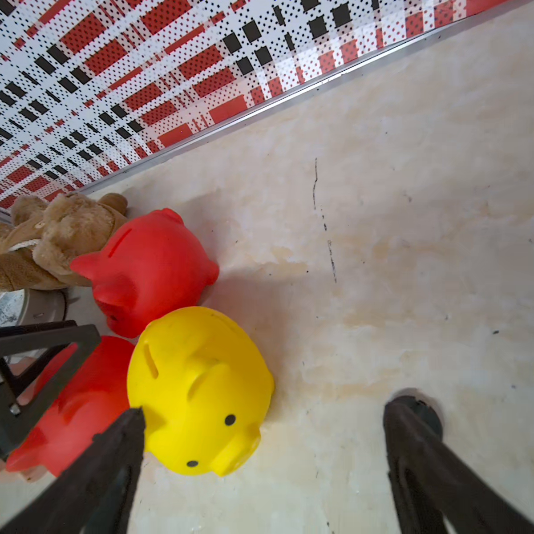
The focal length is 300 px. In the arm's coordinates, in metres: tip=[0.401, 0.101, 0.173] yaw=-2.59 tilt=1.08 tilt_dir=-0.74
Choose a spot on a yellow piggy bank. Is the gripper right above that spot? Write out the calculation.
Yellow piggy bank: at (199, 383)
Spot straight below the gripper: (364, 448)
Offset right in the image ≈ -0.071 m
Offset up in the image ≈ 0.030 m
Image right, in the arm's axes = (cos(yaw), sin(yaw)) = (cos(-2.59), sin(-2.59)) = (-0.852, -0.524)
Image up, in the arm's axes = (-sin(yaw), cos(yaw)) = (0.524, -0.852)
Move = offset right × image right + offset up × image up = -0.071 × (-0.852, -0.524) + 0.030 × (0.524, -0.852) = (0.076, 0.012) m
Goal = tip + move = (0.401, 0.101) + (0.076, 0.012) = (0.477, 0.113) m
Distance to move = √(0.076² + 0.012²) = 0.077 m
Lined up (within 0.02 m)? 0.077 ≥ 0.02, so no
